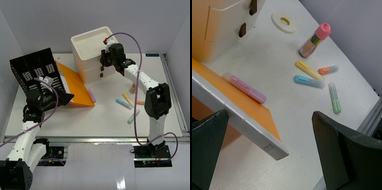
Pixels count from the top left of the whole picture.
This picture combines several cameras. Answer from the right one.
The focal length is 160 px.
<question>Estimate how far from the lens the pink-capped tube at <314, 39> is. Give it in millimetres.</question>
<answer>about 510 mm</answer>
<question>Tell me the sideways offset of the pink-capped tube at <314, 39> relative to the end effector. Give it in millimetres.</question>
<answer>right 133 mm</answer>
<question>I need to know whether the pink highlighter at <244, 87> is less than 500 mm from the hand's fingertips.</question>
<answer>yes</answer>
